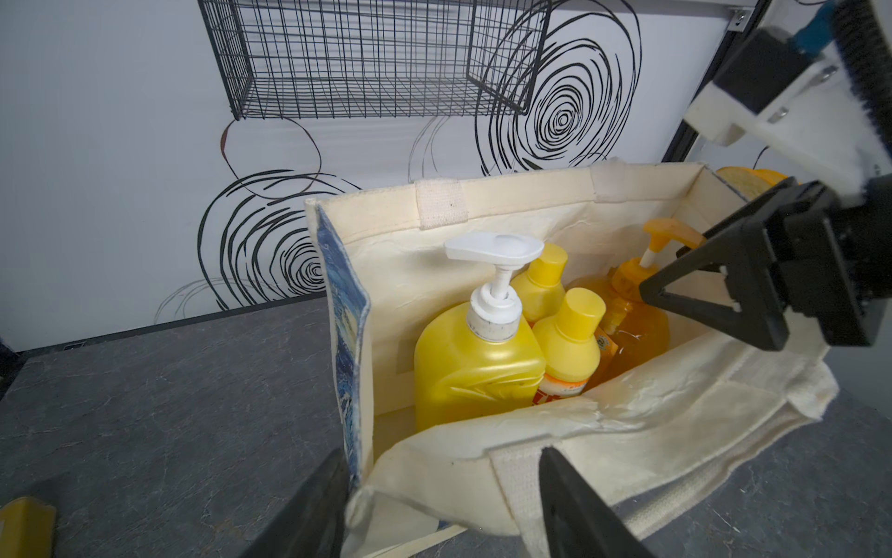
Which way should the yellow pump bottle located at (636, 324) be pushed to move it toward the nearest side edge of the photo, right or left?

right

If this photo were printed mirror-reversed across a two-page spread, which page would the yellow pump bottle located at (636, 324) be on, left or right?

left

